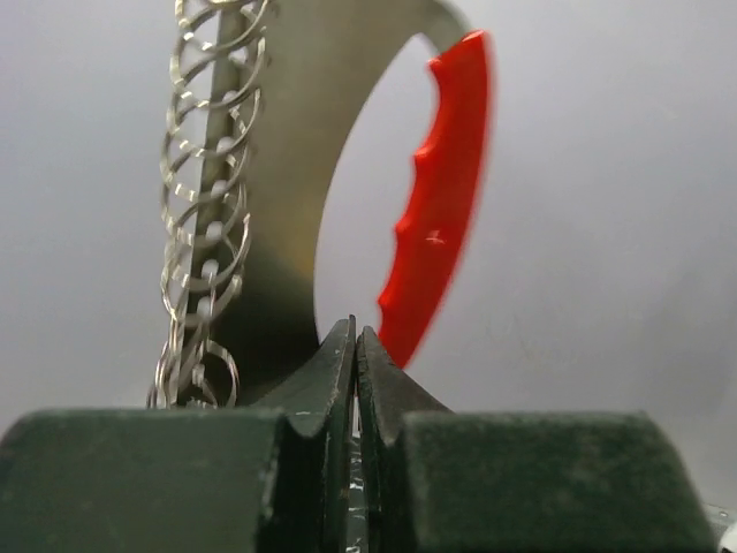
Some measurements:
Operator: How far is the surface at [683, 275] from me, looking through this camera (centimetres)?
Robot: Depth: 55.1 centimetres.
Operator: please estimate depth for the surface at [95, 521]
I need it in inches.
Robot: Roughly 1.1 inches.
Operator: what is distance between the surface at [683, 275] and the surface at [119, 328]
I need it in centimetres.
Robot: I get 80.2 centimetres.
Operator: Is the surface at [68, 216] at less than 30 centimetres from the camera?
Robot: no
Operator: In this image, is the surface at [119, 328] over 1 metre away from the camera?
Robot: no
